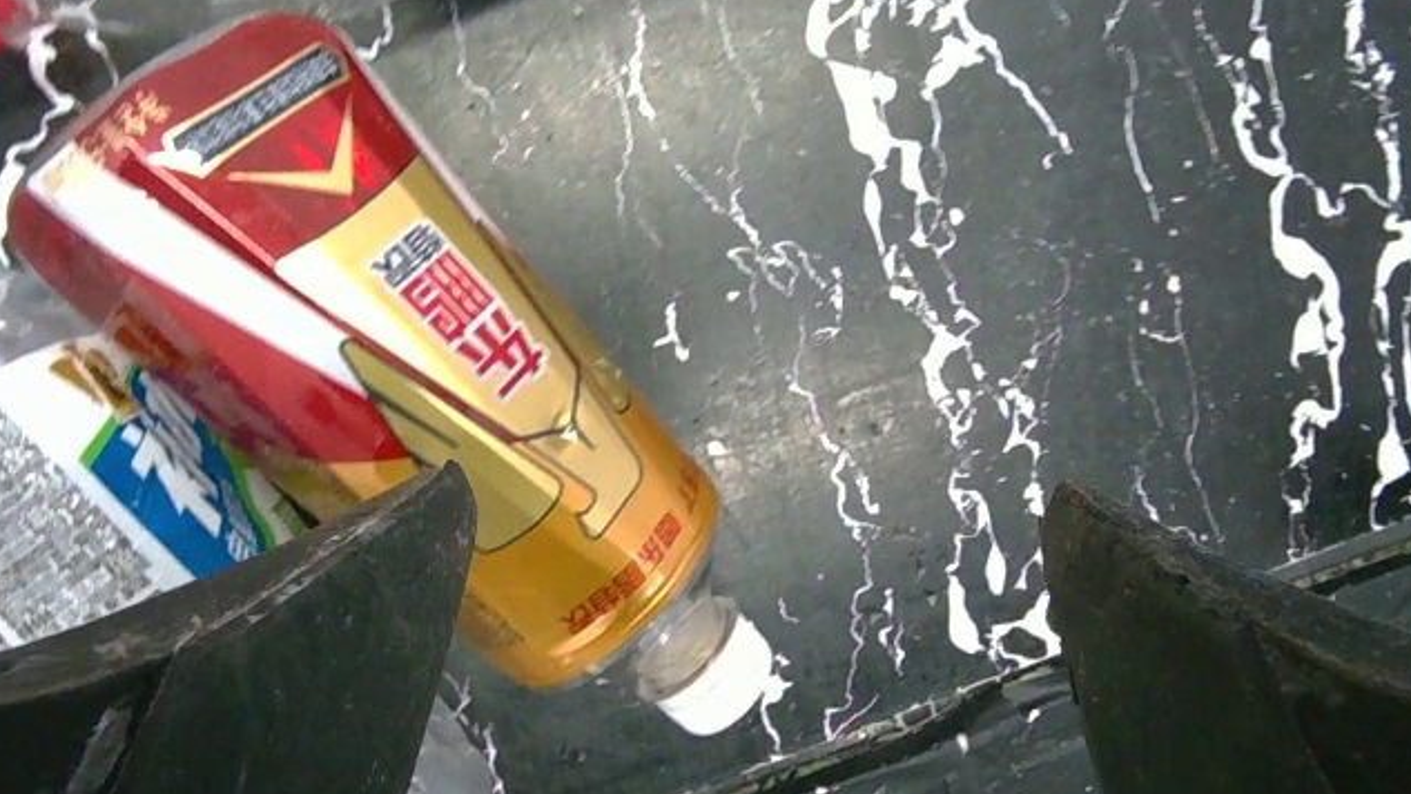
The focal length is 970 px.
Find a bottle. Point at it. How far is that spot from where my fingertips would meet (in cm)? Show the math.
Where the fingertips would meet: pixel (752, 497), depth ≈ 14.9 cm
Bottle: pixel (241, 215), depth ≈ 16.6 cm
Forward = object depth - fingertip depth = 16.6 - 14.9 = 1.7 cm
Right of the fingertips ≈ -8.9 cm
Down from the fingertips ≈ -4.6 cm
Total distance = √(forward² + right² + down²) = √(1.7² + (-8.9)² + (-4.6)²) = 10.2 cm
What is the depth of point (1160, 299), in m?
0.310
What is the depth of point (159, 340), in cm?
17.5
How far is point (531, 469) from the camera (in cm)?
19.1
